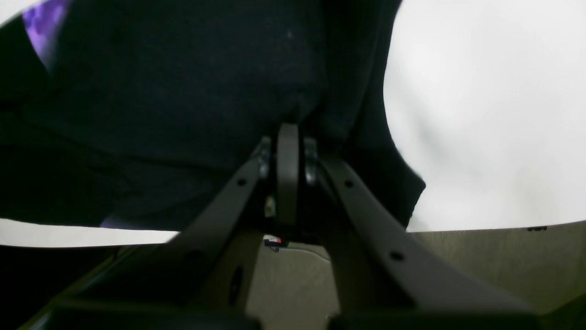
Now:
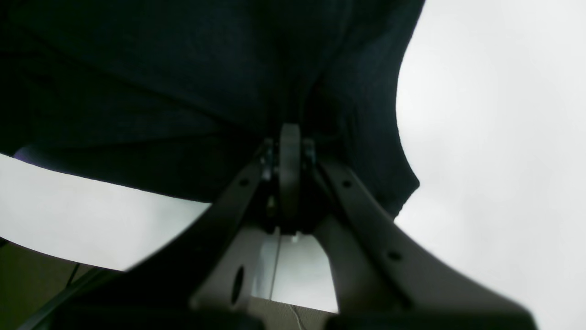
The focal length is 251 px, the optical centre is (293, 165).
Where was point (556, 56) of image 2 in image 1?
out of view
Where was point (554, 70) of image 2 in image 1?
out of view
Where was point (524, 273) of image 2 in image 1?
[450, 159]
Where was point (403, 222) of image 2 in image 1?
hidden
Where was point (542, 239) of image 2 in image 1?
[454, 118]
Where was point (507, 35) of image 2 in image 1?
out of view
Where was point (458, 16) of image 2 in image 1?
out of view
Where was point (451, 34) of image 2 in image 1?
out of view
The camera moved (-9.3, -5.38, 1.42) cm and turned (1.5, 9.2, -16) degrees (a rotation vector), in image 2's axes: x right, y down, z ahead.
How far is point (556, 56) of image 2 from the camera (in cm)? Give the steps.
Same point in image 1: out of view, so can't triangulate
Depth ~ 15.4 cm
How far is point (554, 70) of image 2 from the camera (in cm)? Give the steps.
Same point in image 1: out of view, so can't triangulate
Depth ~ 15.6 cm
